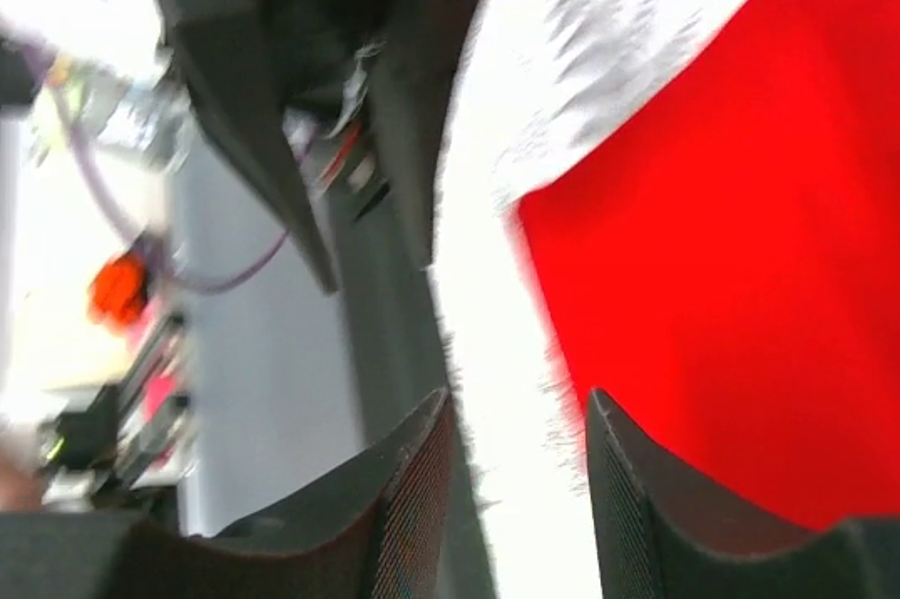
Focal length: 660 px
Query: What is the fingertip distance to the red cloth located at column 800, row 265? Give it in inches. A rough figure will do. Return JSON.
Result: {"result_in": 6}
